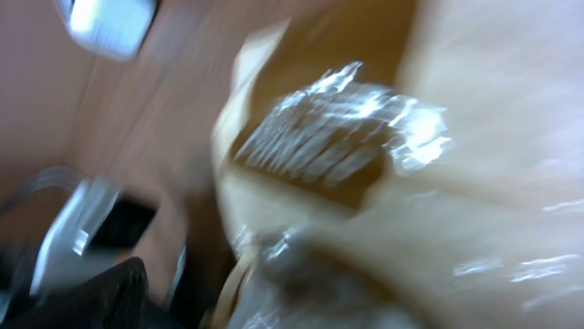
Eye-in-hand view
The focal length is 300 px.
Q1. Depth estimate for the surface at column 202, row 132, please. Use inches. Round it. Answer in JSON.
A1. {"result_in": 8}

Q2. Please tell me the depth of the surface at column 542, row 222 as seen from the camera. Use inches. Round it. Answer in JSON.
A2. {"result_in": 3}

Q3. What's the camera depth reading for the surface at column 567, row 159 (inches)? Round it. Answer in JSON.
A3. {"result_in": 3}

Q4. Does the camera see the surface at column 246, row 63 at a greater distance than the surface at column 567, row 43? Answer in JSON.
A4. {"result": true}

Q5. please estimate depth for the surface at column 158, row 83
Use inches. Round it. Answer in JSON.
A5. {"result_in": 10}

Q6. How far is the surface at column 246, row 63 away from the surface at column 164, row 128 (inches)? Round it. Answer in JSON.
A6. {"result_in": 5}

Q7. Depth to the surface at column 164, row 128, please. Use inches. Round it. Answer in JSON.
A7. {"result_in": 10}

Q8. Can you measure the surface at column 542, row 222 to the surface at column 202, row 132 (inches)? Round it. Answer in JSON.
A8. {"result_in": 7}

